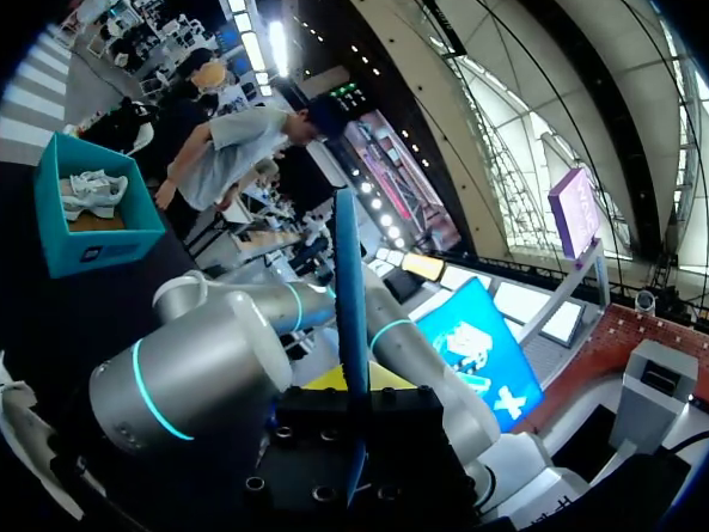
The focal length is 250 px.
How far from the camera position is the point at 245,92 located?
17.475 feet

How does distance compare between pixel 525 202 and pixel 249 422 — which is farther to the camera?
pixel 525 202

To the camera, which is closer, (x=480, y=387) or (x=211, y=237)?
(x=480, y=387)

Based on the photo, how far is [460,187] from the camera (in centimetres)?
569.5

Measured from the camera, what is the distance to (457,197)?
19.793ft

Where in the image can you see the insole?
(348,297)

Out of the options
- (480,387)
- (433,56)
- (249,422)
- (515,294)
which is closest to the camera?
(249,422)

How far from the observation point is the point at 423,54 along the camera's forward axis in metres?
4.195

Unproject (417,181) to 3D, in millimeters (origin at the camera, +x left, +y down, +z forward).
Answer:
(-1715, -2318, 6484)

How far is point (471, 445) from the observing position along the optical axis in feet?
0.784

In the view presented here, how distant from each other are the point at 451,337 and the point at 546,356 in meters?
1.693

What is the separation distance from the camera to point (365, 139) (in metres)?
6.404

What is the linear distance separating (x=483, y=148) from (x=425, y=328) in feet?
18.873

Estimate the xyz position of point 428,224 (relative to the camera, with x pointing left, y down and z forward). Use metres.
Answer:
(-1.989, -1.128, 6.549)

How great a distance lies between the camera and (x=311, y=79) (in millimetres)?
5748

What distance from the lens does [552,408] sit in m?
1.396

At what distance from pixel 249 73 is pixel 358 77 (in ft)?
10.010

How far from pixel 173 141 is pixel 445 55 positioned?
602.4 centimetres
